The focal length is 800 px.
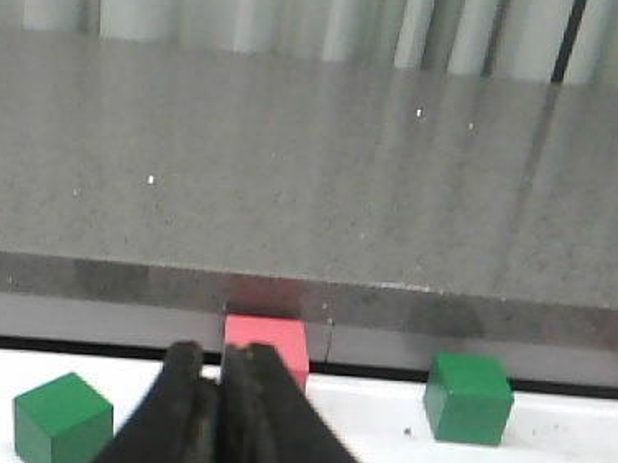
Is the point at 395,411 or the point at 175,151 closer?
the point at 395,411

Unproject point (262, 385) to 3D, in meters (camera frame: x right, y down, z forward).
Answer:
(-0.006, 0.020, 0.107)

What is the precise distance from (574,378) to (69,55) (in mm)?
733

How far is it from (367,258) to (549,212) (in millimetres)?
228

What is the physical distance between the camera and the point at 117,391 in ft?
1.988

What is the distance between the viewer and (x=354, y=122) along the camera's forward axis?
95.5 cm

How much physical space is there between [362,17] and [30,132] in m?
0.570

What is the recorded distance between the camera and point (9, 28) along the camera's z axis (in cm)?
112.0

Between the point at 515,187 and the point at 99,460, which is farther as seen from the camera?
the point at 515,187

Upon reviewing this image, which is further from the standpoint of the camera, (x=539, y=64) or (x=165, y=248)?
(x=539, y=64)

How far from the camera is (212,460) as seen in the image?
9.3 centimetres

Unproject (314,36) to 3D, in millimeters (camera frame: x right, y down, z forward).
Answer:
(8, -287, 1191)

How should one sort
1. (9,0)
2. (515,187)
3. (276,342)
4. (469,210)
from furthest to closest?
(9,0) → (515,187) → (469,210) → (276,342)

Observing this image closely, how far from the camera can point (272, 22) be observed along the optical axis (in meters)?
1.177

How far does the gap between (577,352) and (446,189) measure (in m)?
0.211

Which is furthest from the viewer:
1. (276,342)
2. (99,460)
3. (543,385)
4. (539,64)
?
(539,64)

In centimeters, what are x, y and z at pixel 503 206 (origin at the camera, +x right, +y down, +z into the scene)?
(18.4, -2.5, 79.3)

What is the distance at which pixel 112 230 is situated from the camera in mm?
637

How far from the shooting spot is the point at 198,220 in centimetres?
67.3

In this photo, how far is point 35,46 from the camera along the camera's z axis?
1.055 metres

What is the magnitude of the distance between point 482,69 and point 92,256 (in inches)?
31.84

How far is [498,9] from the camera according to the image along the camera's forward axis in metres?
1.201

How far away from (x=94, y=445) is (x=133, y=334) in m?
0.129
